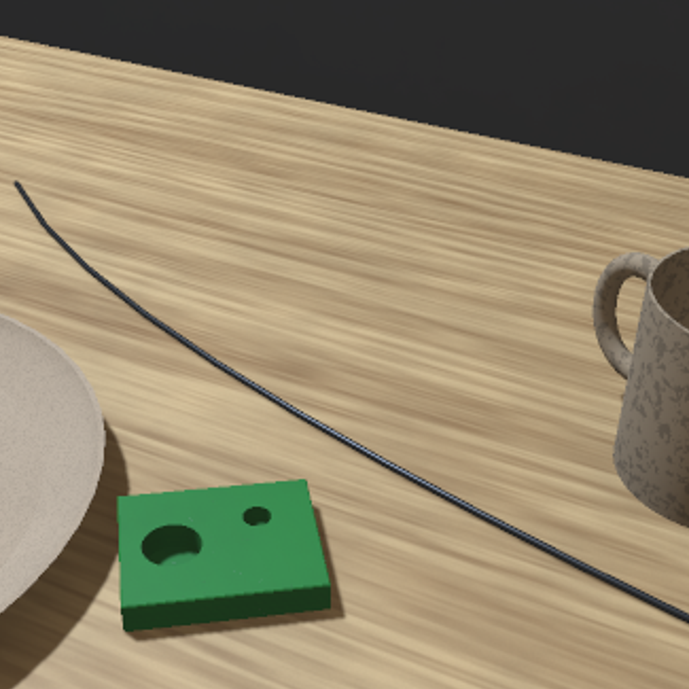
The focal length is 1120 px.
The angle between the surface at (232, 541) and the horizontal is 0°.
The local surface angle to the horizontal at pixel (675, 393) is 89°.
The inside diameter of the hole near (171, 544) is 2 cm.
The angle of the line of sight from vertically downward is 57°.
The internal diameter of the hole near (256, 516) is 1 cm.
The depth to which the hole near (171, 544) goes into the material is 1 cm.
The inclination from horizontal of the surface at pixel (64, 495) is 31°.
